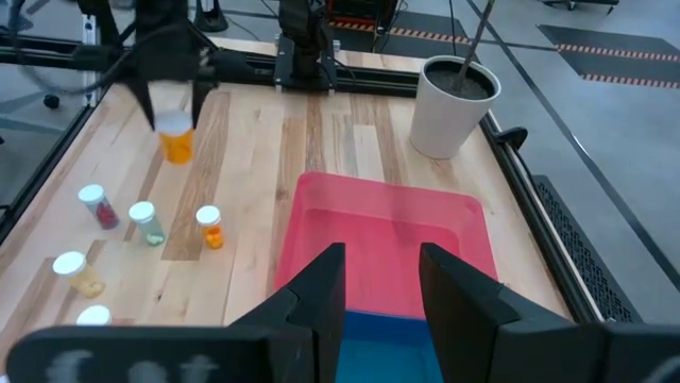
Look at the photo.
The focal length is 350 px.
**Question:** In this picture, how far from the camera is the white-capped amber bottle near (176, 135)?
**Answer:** 448 millimetres.

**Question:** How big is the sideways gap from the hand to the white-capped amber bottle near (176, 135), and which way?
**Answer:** Approximately 232 millimetres to the left.

